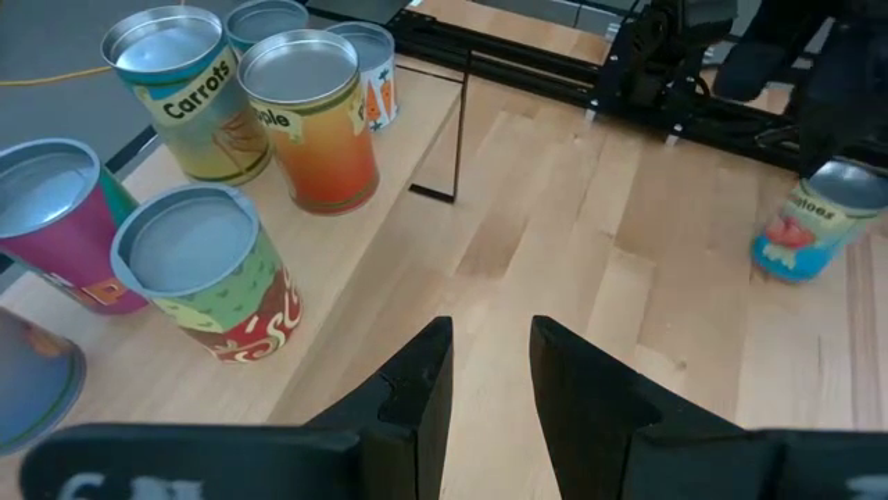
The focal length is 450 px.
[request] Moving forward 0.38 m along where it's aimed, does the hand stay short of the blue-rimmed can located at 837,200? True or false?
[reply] False
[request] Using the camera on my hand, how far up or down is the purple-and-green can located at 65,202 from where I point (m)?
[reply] 0.005 m up
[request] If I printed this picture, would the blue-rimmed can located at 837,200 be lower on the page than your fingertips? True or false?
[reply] False
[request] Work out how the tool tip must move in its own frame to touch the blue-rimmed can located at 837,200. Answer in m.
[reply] 0.332 m to the right, then 0.034 m down, then 0.290 m forward
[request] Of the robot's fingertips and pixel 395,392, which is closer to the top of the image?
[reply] The robot's fingertips
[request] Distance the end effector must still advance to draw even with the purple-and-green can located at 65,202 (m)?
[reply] 0.119 m
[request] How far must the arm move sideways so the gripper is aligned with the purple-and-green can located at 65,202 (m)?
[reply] 0.201 m to the left
